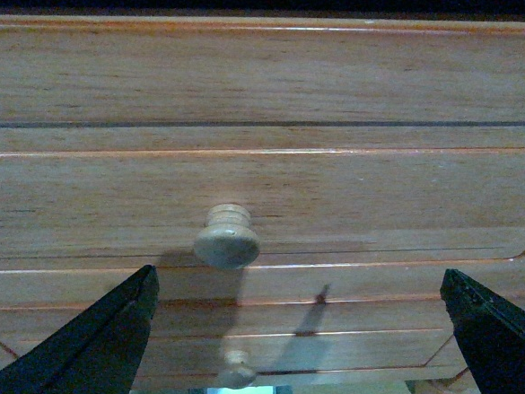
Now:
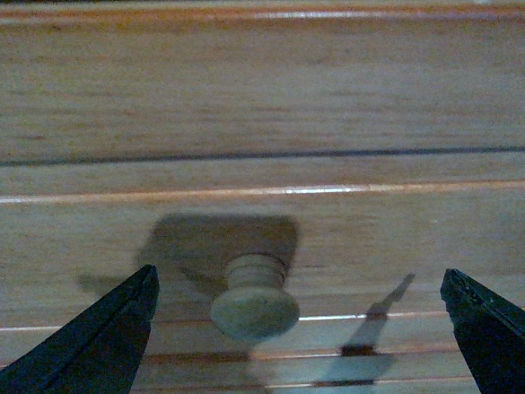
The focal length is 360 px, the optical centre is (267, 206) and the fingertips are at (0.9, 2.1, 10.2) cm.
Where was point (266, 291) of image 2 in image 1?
[234, 227]
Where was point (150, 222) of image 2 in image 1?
[149, 174]
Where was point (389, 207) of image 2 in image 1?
[326, 167]
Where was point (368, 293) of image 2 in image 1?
[318, 242]
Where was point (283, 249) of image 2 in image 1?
[249, 200]
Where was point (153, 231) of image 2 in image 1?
[150, 182]
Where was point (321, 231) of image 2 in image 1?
[277, 185]
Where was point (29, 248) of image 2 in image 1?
[55, 194]
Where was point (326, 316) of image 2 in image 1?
[286, 264]
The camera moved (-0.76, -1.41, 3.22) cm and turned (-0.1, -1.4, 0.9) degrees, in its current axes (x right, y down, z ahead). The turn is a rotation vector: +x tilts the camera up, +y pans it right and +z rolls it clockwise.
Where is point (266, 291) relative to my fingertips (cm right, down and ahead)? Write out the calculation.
Same point in image 1: (234, 227)
Lens distortion: small
Corrected for the turn = (234, 227) rotated by (0.1, 1.4, -0.9) degrees = (243, 227)
Disparity in y = 227 − 291 = -64 px
Pixels from centre = 227 − 206 = 21 px
Depth = (focal length × move down − pixels from centre × move ahead) / disparity = (360 × (-1.41) − 21 × 3.22) / (-64) = (-507.6 − 67.62) / (-64) = -575.22 / (-64) = 9.0 cm
Right of the camera = (x − centre x) × depth / focal length = (266 − 267) × 9.0 / 360 = 0.0 cm
Down from the camera = (y − centre y) × depth / focal length = (291 − 206) × 9.0 / 360 = 2.1 cm
From the fingertips = (right, down, depth) − fingertips = (0.0, 2.1, 9.0) − (0.9, 2.1, 10.2) = (-0.9, 0.0, -1.2) cm
Between the fingers? yes
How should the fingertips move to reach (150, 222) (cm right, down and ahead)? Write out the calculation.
Same point in image 1: (149, 174)
Lens distortion: small
Corrected for the turn = (149, 174) rotated by (0.1, 1.4, -0.9) degrees = (158, 175)
Disparity in y = 175 − 222 = -47 px
Pixels from centre = 175 − 206 = -31 px
Depth = (focal length × move down − pixels from centre × move ahead) / disparity = (360 × (-1.41) − (-31) × 3.22) / (-47) = (-507.6 − (-99.82)) / (-47) = -407.78 / (-47) = 8.7 cm
Right of the camera = (x − centre x) × depth / focal length = (150 − 267) × 8.7 / 360 = -2.8 cm
Down from the camera = (y − centre y) × depth / focal length = (222 − 206) × 8.7 / 360 = 0.4 cm
From the fingertips = (right, down, depth) − fingertips = (-2.8, 0.4, 8.7) − (0.9, 2.1, 10.2) = (-3.7, -1.7, -1.5) cm
Between the fingers? no
